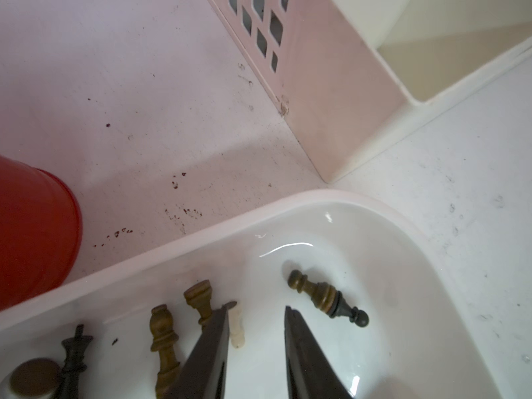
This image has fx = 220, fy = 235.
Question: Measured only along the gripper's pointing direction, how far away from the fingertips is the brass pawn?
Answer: approximately 0.029 metres

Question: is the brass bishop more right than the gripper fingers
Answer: no

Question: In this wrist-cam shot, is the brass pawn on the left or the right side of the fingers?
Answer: right

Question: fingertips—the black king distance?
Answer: approximately 0.105 metres

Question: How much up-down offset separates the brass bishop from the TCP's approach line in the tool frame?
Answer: 0.035 metres down

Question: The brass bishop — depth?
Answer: approximately 0.124 metres

